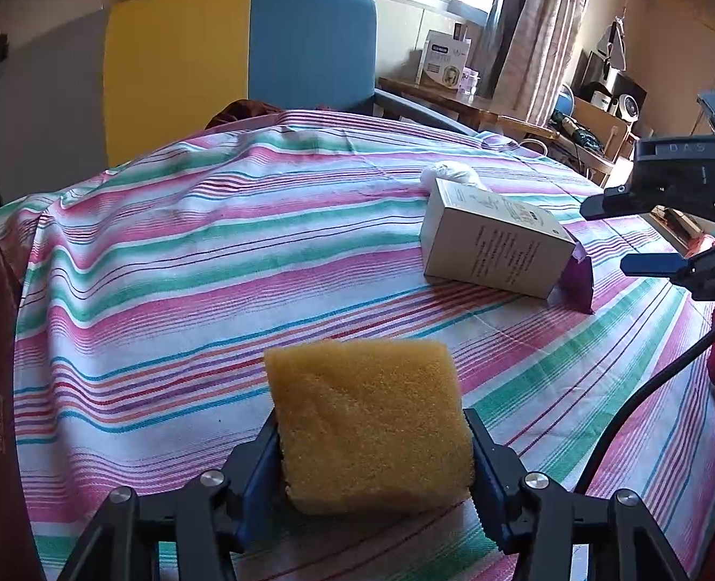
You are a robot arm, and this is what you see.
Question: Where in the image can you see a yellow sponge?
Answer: (370, 425)

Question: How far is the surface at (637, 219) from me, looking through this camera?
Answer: Looks like 48.5 centimeters.

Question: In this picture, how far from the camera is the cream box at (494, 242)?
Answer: Around 19.1 centimeters.

